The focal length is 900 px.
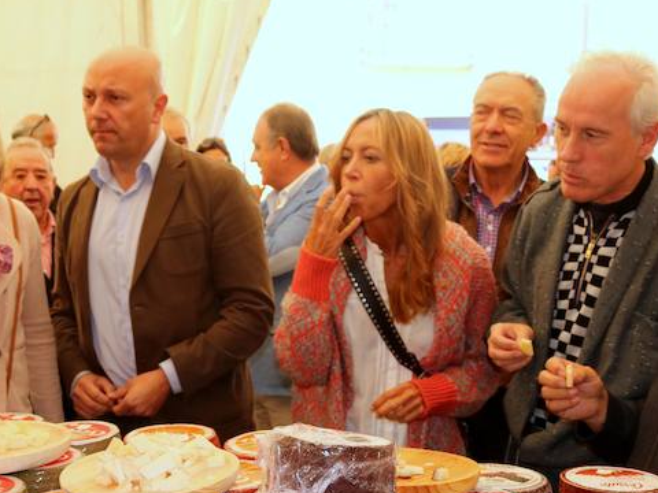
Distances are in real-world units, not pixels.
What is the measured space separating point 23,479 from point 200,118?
4794 mm

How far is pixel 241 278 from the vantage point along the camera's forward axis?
2.77 meters

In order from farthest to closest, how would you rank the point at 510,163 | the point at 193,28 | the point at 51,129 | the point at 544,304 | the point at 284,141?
the point at 193,28
the point at 51,129
the point at 284,141
the point at 510,163
the point at 544,304

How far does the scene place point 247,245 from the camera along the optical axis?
2.78 m

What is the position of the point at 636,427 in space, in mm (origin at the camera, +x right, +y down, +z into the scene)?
(732, 436, 2190)

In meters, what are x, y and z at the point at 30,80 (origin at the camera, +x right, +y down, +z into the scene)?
(-2.28, -1.27, 6.84)

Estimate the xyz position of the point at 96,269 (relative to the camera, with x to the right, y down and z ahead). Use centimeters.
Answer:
(-73, 7, 278)

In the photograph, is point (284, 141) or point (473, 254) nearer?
point (473, 254)

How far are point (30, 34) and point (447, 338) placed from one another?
5294 millimetres

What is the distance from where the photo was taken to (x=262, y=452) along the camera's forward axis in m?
1.45

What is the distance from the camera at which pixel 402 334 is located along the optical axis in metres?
2.54

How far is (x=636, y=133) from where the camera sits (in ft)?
7.76

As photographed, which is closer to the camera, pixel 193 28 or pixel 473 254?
pixel 473 254

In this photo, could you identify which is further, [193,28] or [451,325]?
[193,28]

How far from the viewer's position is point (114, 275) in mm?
2751

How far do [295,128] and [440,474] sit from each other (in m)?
3.06

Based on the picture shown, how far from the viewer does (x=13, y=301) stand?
2.58 meters

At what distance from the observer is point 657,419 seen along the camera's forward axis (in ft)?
6.72

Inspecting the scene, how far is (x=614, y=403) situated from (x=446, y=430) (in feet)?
1.83

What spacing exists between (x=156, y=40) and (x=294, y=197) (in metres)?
2.68

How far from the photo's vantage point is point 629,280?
2.34 metres

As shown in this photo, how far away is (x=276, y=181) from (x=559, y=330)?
232 cm

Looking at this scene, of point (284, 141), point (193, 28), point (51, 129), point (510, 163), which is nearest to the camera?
point (510, 163)
